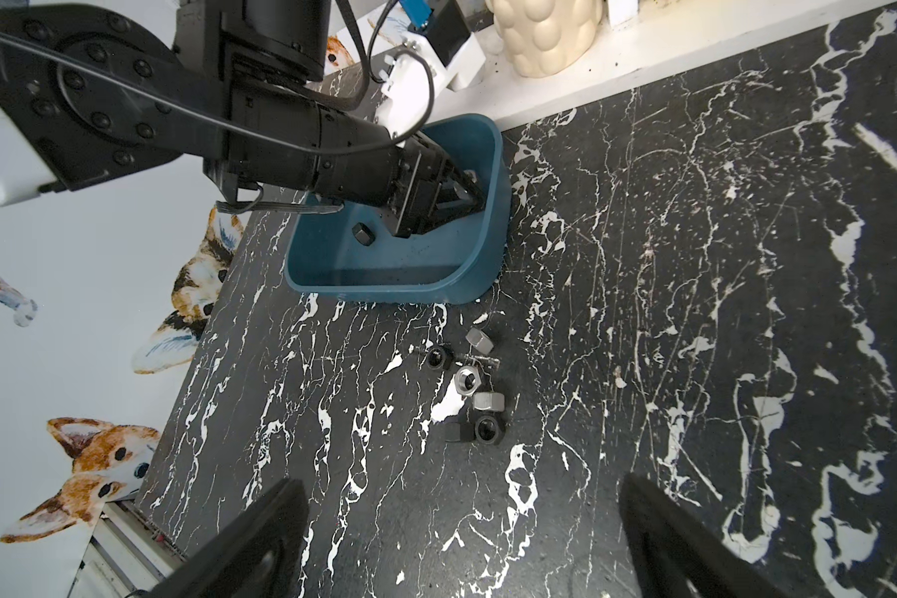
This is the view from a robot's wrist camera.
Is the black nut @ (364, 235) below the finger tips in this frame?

No.

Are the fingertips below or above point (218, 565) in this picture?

Above.

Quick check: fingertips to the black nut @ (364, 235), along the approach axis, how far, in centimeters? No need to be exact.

32 centimeters.

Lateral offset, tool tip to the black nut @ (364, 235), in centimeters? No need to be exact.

Left by 12 centimeters.

